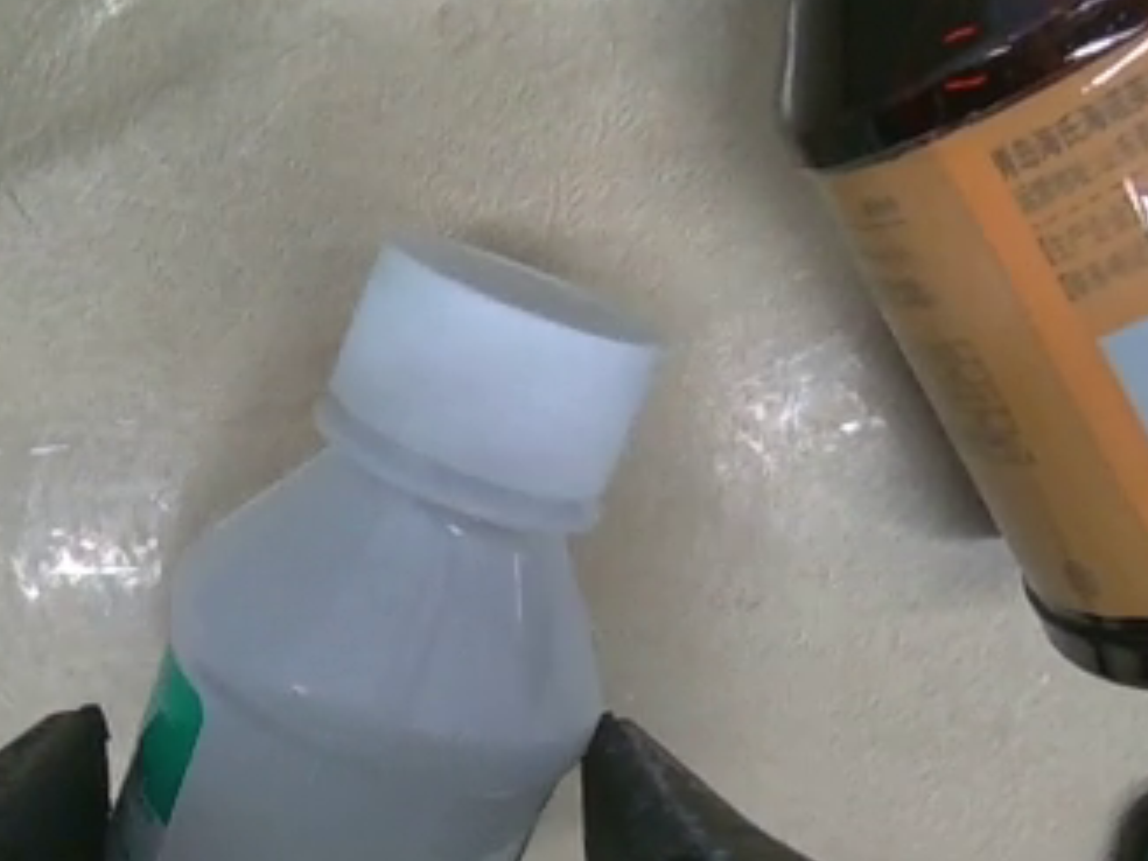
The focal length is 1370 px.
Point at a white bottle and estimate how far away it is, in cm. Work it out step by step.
Pixel: (376, 698)
Endpoints: (171, 650), (537, 818)
Apparent size = √((537 - 171)² + (818 - 650)²) = 403 px
Physical size ≈ 4.0 cm
Distance = focal length · physical size / apparent size = 1370 · 4.0 / 403 = 13.6 cm
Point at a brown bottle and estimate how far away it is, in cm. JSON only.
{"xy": [1090, 117], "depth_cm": 10.3}
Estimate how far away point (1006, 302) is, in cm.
11.2
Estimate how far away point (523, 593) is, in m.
0.131
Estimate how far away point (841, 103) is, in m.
0.113
